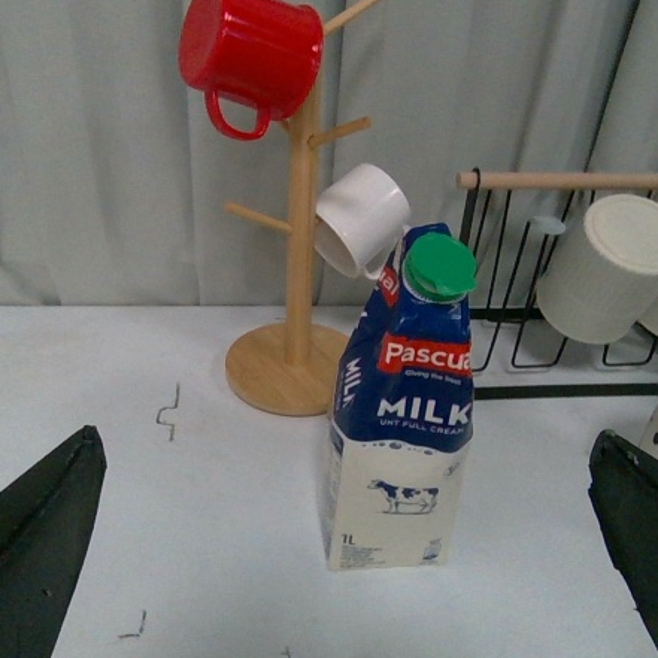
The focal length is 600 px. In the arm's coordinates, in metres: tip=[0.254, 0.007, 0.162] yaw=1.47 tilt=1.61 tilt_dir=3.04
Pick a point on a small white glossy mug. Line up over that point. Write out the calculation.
Small white glossy mug: pixel (363, 211)
Where the gripper would land: below the image
Offset right in the image: about 0.060 m
Offset up in the image: about 0.365 m
Image right, in the arm's axes = (cos(yaw), sin(yaw)) = (cos(1.47), sin(1.47)) = (0.101, 0.995)
Image up, in the arm's axes = (-sin(yaw), cos(yaw)) = (-0.995, 0.101)
Move = offset right * image right + offset up * image up = 0.060 * (0.101, 0.995) + 0.365 * (-0.995, 0.101) = (-0.357, 0.097) m
New position = tip + move = (0.254, 0.007) + (-0.357, 0.097) = (-0.103, 0.104) m
Length of the move = sqrt((-0.357)^2 + 0.097^2) = 0.370 m
Already lined up (within 0.02 m)? 0.370 >= 0.02, so no
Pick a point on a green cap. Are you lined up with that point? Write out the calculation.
Green cap: pixel (439, 263)
Where the gripper would land: below the image
Offset right in the image: about 0.064 m
Offset up in the image: about 0.164 m
Image right, in the arm's axes = (cos(yaw), sin(yaw)) = (cos(1.47), sin(1.47)) = (0.101, 0.995)
Image up, in the arm's axes = (-sin(yaw), cos(yaw)) = (-0.995, 0.101)
Move = offset right * image right + offset up * image up = 0.064 * (0.101, 0.995) + 0.164 * (-0.995, 0.101) = (-0.157, 0.080) m
New position = tip + move = (0.254, 0.007) + (-0.157, 0.080) = (0.097, 0.087) m
Length of the move = sqrt((-0.157)^2 + 0.080^2) = 0.176 m
Lined up (within 0.02 m)? 0.176 >= 0.02, so no
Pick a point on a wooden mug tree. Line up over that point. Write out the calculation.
Wooden mug tree: pixel (279, 366)
Where the gripper would land: below the image
Offset right in the image: about 0.000 m
Offset up in the image: about 0.360 m
Image right, in the arm's axes = (cos(yaw), sin(yaw)) = (cos(1.47), sin(1.47)) = (0.101, 0.995)
Image up, in the arm's axes = (-sin(yaw), cos(yaw)) = (-0.995, 0.101)
Move = offset right * image right + offset up * image up = 0.000 * (0.101, 0.995) + 0.360 * (-0.995, 0.101) = (-0.358, 0.036) m
New position = tip + move = (0.254, 0.007) + (-0.358, 0.036) = (-0.104, 0.043) m
Length of the move = sqrt((-0.358)^2 + 0.036^2) = 0.360 m
Already lined up (within 0.02 m)? 0.360 >= 0.02, so no
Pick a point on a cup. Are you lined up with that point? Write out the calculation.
Cup: pixel (249, 45)
Where the gripper would land: below the image
Offset right in the image: about -0.028 m
Offset up in the image: about 0.302 m
Image right, in the arm's axes = (cos(yaw), sin(yaw)) = (cos(1.47), sin(1.47)) = (0.101, 0.995)
Image up, in the arm's axes = (-sin(yaw), cos(yaw)) = (-0.995, 0.101)
Move = offset right * image right + offset up * image up = -0.028 * (0.101, 0.995) + 0.302 * (-0.995, 0.101) = (-0.303, 0.003) m
New position = tip + move = (0.254, 0.007) + (-0.303, 0.003) = (-0.049, 0.010) m
Length of the move = sqrt((-0.303)^2 + 0.003^2) = 0.303 m
Lined up (within 0.02 m)? 0.303 >= 0.02, so no
